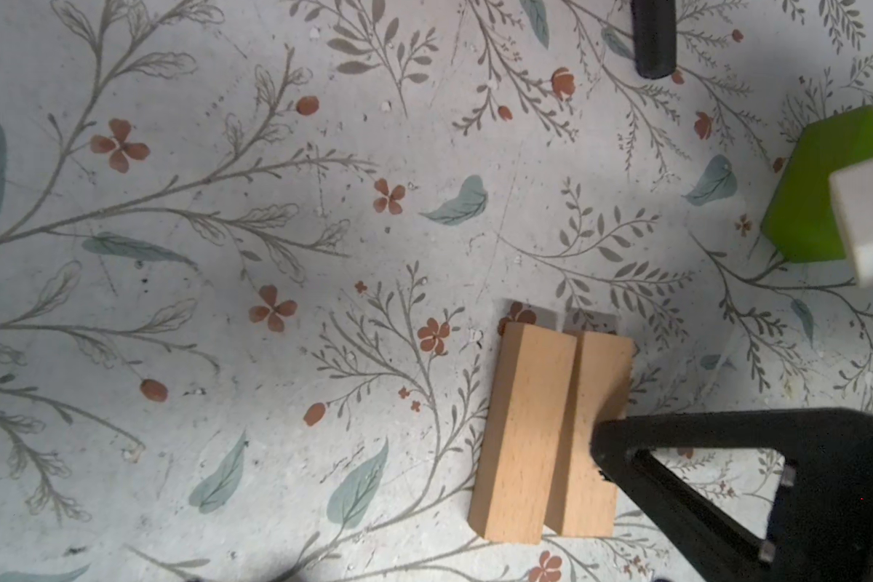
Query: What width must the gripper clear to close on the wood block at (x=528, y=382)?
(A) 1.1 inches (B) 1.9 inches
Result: (A) 1.1 inches
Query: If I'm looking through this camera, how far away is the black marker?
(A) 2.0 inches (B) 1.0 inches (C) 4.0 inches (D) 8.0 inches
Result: (D) 8.0 inches
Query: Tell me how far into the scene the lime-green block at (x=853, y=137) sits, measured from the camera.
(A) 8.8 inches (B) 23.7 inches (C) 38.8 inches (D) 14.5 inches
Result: (A) 8.8 inches
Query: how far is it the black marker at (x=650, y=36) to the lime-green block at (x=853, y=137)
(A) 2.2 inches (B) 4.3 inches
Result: (B) 4.3 inches
